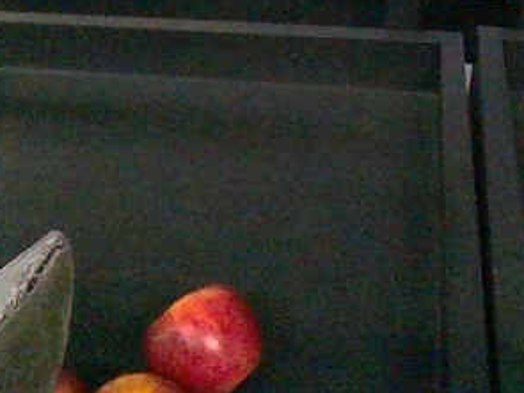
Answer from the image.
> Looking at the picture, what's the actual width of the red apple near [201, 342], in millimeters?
77 mm
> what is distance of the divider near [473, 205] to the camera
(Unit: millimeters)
612 mm
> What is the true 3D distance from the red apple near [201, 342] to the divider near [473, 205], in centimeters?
26.1 cm
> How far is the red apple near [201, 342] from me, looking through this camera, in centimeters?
49.2 cm
